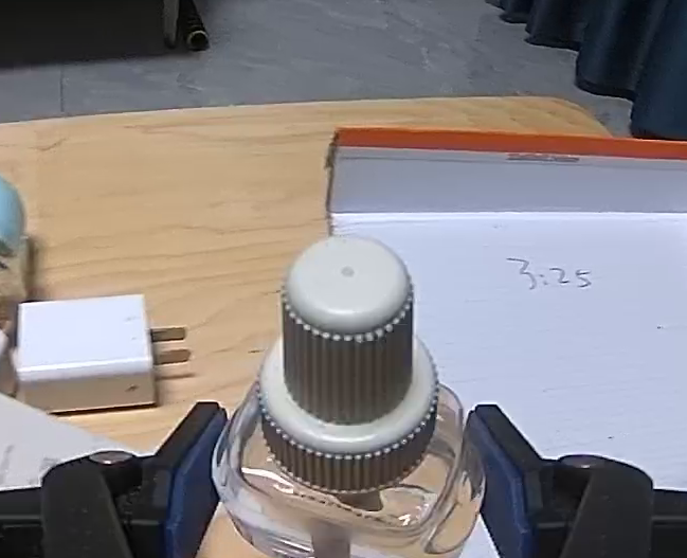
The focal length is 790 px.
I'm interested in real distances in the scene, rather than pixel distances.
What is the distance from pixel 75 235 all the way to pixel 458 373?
0.182 metres

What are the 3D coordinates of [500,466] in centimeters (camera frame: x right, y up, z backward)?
(2.4, -2.9, -11.8)

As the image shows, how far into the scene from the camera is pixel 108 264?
0.337 meters

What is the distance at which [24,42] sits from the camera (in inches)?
48.57

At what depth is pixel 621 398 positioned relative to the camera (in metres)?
0.310

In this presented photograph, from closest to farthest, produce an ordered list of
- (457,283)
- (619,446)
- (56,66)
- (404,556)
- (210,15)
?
(404,556), (619,446), (457,283), (56,66), (210,15)

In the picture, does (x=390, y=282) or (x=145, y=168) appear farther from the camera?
(x=145, y=168)

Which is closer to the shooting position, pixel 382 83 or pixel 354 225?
pixel 354 225

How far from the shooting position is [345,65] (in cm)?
130.9

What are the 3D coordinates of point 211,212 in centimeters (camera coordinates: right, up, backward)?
(-6.3, 3.2, -37.3)

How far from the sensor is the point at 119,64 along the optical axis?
1216 mm

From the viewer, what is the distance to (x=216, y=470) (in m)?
0.128

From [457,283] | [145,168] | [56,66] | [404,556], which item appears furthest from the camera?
[56,66]

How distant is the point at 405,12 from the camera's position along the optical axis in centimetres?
151.1

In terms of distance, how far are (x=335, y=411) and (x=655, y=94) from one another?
4.128 feet

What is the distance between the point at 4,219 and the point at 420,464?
0.232 metres

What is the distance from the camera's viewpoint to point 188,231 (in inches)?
14.17

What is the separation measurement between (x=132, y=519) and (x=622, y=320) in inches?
11.44

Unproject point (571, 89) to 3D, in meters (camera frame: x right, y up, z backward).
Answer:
(0.412, 0.340, -1.361)

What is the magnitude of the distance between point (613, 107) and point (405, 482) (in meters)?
1.341

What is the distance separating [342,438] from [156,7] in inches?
55.93

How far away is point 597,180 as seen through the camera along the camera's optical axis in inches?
15.38

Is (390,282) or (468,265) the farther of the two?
(468,265)
